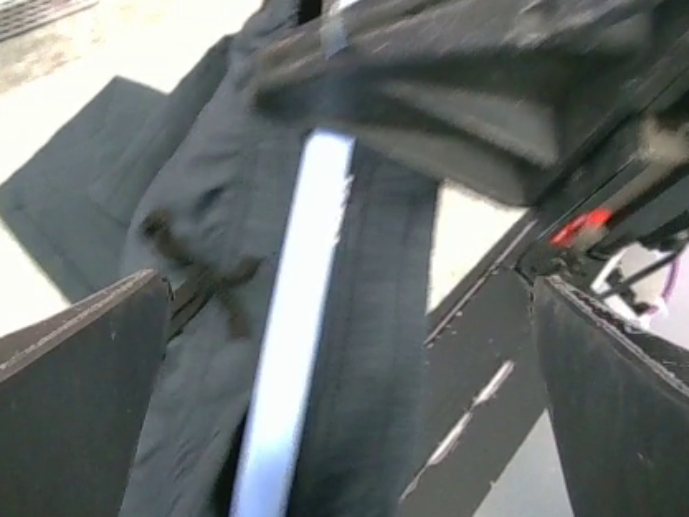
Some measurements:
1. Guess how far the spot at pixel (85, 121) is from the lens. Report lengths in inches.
20.2 in
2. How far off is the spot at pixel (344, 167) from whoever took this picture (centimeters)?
17.0 cm
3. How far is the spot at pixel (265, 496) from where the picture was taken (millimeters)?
152 mm
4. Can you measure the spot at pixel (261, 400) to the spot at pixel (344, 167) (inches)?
2.5 in
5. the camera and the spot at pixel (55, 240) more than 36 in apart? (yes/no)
No
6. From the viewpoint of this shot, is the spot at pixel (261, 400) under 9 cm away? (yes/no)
No
